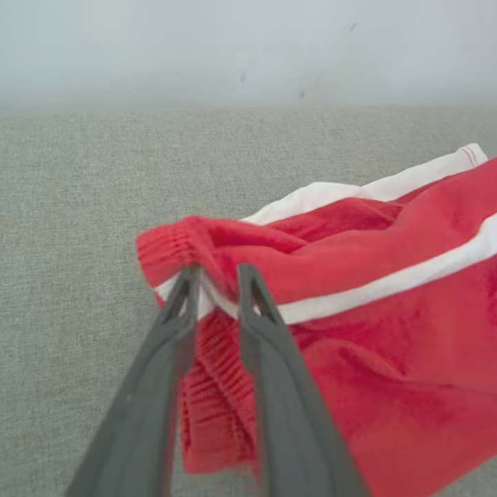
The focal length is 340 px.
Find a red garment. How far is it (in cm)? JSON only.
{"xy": [449, 288], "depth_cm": 17.5}
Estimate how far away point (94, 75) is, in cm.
36.6
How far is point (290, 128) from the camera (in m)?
0.274
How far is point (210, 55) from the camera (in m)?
0.374
